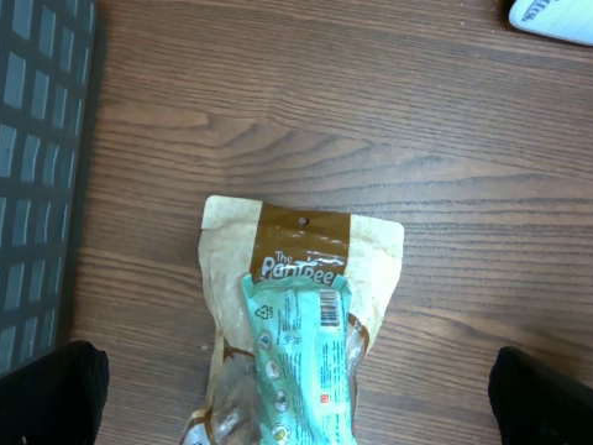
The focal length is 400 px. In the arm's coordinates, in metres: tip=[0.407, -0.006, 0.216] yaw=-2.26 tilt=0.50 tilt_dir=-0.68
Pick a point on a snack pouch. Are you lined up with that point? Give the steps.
Snack pouch: at (299, 328)
Where the gripper would land: (294, 283)
Error right in the picture: about 0.003 m
Error up in the picture: about -0.029 m
Picture right, in the arm's axes = (cos(yaw), sin(yaw)) = (cos(-2.26), sin(-2.26)) = (-0.636, -0.772)
Picture up, in the arm's axes = (-sin(yaw), cos(yaw)) = (0.772, -0.636)
Move = error right * picture right + error up * picture up = 0.003 * (-0.636, -0.772) + (-0.029) * (0.772, -0.636) = (-0.024, 0.016) m
New position = tip + move = (0.407, -0.006) + (-0.024, 0.016) = (0.383, 0.010) m
Distance to move = sqrt((-0.024)^2 + 0.016^2) = 0.029 m
Lined up (within 0.02 m)? 0.029 >= 0.02, so no
